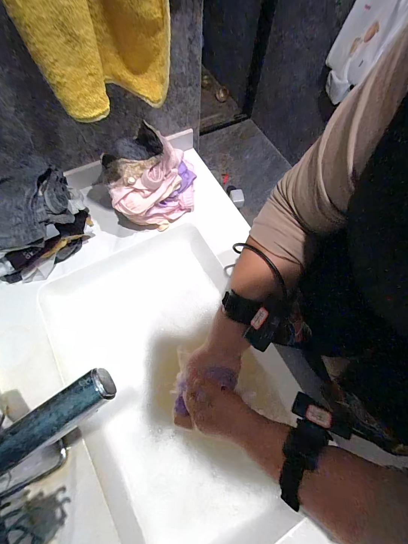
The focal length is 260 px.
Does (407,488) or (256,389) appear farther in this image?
(256,389)

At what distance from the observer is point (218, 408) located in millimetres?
362

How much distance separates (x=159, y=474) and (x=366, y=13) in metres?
1.49

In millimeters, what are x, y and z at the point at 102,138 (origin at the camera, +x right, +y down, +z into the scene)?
(-199, -263, 516)

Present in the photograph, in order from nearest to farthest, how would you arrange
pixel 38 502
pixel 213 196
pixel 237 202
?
pixel 38 502
pixel 213 196
pixel 237 202

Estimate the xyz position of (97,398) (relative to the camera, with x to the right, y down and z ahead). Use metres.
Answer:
(-0.085, 0.101, 0.210)

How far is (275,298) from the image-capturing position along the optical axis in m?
0.36

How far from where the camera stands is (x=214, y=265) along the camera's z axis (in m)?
0.55

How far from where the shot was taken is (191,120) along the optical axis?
0.59 metres

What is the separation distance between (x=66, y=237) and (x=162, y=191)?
0.20 meters

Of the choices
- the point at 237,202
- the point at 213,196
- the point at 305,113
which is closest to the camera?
the point at 213,196

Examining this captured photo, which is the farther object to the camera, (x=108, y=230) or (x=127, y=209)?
(x=108, y=230)

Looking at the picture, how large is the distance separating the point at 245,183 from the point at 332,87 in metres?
0.59

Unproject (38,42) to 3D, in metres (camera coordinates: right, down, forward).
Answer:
(-0.162, -0.224, 0.256)

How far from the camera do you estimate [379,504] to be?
9.77 inches

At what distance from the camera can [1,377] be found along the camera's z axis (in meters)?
0.43

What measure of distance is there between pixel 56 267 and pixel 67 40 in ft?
1.19

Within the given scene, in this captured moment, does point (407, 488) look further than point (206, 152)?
No

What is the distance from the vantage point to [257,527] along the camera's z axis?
15.88 inches

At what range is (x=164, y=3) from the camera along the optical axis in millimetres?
260

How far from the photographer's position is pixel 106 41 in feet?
1.03

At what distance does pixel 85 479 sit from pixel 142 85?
1.849ft

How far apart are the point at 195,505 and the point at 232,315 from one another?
31.5cm
